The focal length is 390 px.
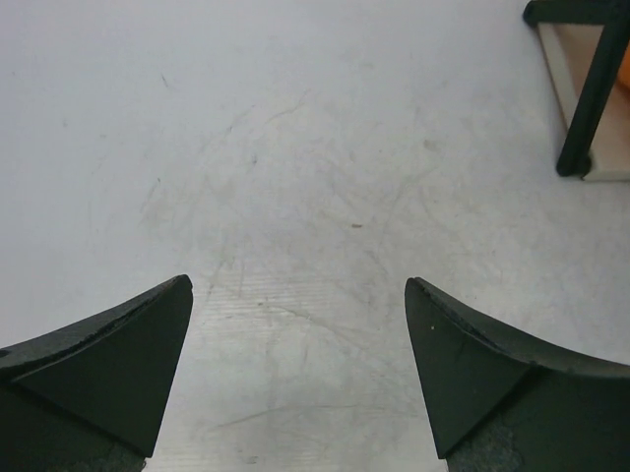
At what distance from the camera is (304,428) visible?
334mm

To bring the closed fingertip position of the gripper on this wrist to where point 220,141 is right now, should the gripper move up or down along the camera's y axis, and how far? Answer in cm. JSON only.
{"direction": "up", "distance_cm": 11.9}

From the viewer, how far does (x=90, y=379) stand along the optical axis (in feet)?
0.270

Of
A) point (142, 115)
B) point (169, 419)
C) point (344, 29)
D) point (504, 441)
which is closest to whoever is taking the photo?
point (504, 441)

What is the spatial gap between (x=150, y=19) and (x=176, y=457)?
17.56 inches

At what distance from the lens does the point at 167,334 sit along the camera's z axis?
12.4 centimetres

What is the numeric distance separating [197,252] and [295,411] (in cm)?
16.9

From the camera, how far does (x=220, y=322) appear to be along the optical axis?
34.9cm

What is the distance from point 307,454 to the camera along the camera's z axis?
0.329m

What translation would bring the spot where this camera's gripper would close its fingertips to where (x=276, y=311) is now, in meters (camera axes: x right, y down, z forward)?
(-0.029, 0.048, 0.209)

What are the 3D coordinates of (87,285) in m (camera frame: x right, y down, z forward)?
(-0.202, 0.041, 0.343)

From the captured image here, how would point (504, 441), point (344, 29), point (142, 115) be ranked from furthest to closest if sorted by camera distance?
point (344, 29)
point (142, 115)
point (504, 441)

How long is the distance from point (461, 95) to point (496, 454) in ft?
1.479

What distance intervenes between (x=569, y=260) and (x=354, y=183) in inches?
9.62

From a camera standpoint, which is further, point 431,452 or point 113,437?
point 431,452

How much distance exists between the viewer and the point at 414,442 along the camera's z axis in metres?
0.341

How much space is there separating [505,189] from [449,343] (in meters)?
0.376

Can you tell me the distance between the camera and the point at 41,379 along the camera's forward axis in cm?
6.8

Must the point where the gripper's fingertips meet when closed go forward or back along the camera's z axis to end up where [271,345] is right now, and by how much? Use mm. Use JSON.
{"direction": "forward", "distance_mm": 200}

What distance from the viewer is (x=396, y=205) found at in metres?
0.402

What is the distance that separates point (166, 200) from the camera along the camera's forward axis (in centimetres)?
37.4

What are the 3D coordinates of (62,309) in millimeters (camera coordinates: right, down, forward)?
(-220, 60, 336)

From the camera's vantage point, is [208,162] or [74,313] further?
[208,162]

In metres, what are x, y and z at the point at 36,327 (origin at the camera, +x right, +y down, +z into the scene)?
(-0.237, 0.075, 0.329)

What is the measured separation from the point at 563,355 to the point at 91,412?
0.324 feet

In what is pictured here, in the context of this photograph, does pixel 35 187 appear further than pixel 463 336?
Yes

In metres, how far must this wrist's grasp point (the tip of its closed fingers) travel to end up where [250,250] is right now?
0.228
